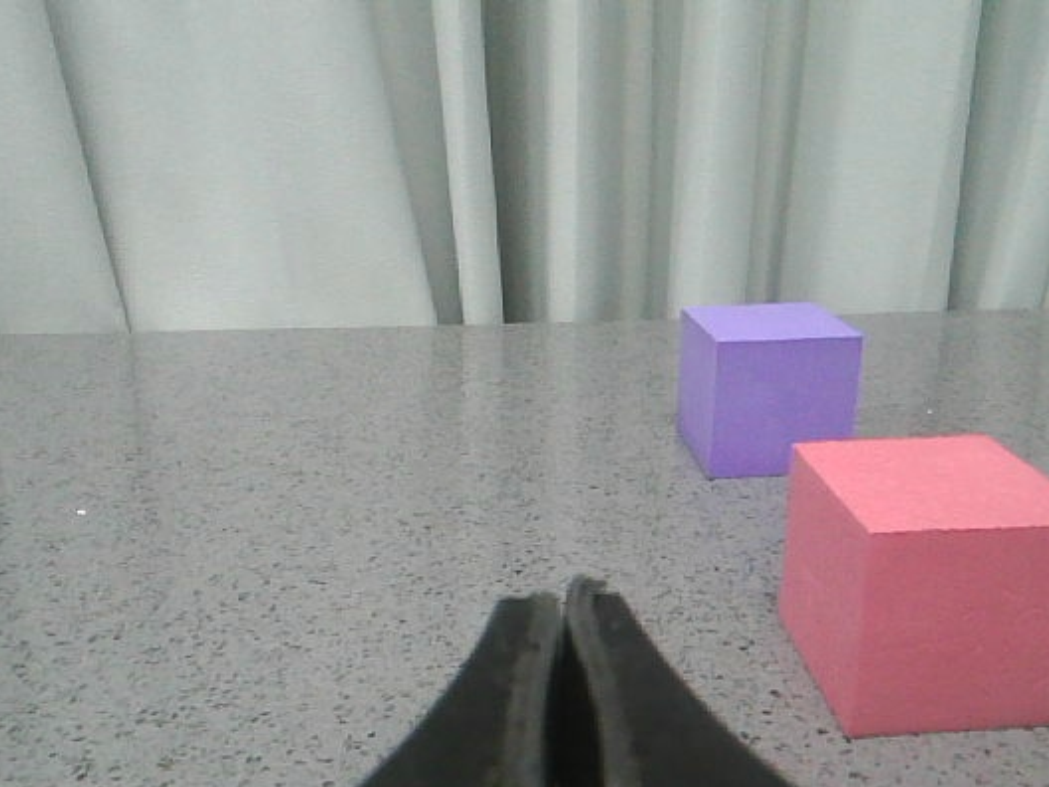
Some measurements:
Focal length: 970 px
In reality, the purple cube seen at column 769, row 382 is 8.1 cm wide.
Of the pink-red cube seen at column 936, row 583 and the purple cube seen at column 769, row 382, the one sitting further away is the purple cube.
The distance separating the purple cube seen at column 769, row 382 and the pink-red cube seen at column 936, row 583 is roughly 16.6 cm.
